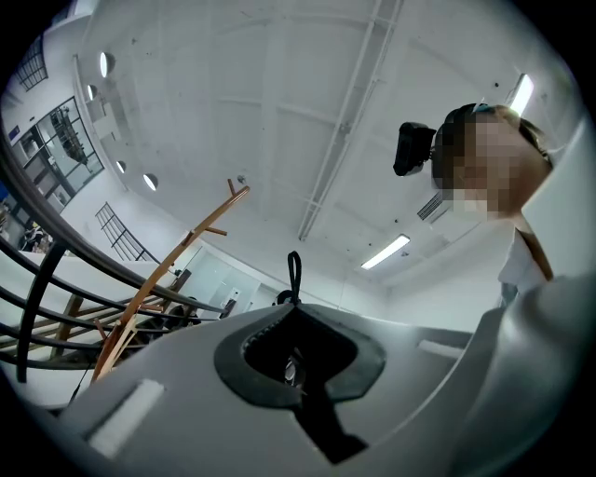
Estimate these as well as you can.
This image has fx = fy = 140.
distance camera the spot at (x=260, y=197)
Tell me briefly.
The camera is 3.25 m from the spot at (x=260, y=197).
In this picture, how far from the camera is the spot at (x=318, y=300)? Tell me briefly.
I'd say 3.05 m.
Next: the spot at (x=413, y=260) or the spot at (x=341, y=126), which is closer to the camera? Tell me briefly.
The spot at (x=341, y=126) is nearer the lens.
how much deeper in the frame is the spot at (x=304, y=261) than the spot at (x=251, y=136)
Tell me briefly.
1.18 m behind.
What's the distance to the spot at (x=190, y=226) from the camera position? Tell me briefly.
Estimated at 3.19 m.
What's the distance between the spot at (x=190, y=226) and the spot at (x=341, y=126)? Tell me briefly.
Just about 3.95 m.
